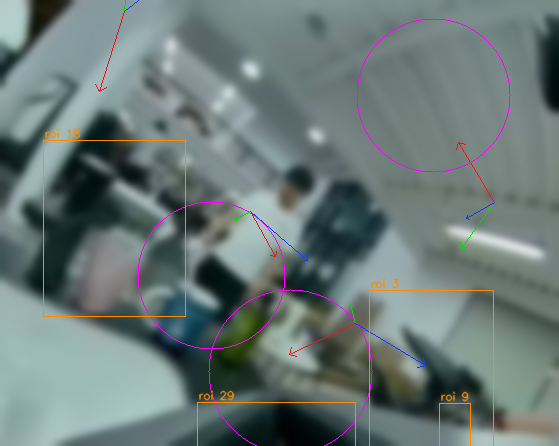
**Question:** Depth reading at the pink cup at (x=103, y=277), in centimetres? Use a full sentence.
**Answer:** The camera's distance to the pink cup at (x=103, y=277) comes out to 27.3 cm.

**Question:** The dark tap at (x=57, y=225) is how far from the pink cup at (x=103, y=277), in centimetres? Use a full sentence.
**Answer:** The Euclidean distance from the pink cup at (x=103, y=277) to the dark tap at (x=57, y=225) measures 10.8 cm.

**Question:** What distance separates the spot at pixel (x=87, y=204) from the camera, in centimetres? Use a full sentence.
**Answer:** The camera depth at the spot at pixel (x=87, y=204) is 26.7 cm.

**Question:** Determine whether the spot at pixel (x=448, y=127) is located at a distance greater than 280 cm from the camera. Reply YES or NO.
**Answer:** NO.

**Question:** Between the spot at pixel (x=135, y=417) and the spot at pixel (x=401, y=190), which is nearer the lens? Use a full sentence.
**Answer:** Comparing the spot at pixel (x=401, y=190) with the spot at pixel (x=135, y=417), the nearer to the camera is the spot at pixel (x=135, y=417).

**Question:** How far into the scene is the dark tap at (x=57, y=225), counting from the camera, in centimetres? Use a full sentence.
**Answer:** Relative to the camera, the dark tap at (x=57, y=225) sits at a depth of 19.2 cm.

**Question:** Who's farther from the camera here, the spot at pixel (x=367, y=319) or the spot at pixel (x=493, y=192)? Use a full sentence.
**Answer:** As for the spot at pixel (x=367, y=319) and the spot at pixel (x=493, y=192), the farther away is the spot at pixel (x=367, y=319).

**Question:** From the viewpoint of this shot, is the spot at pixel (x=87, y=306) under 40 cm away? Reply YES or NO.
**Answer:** YES.

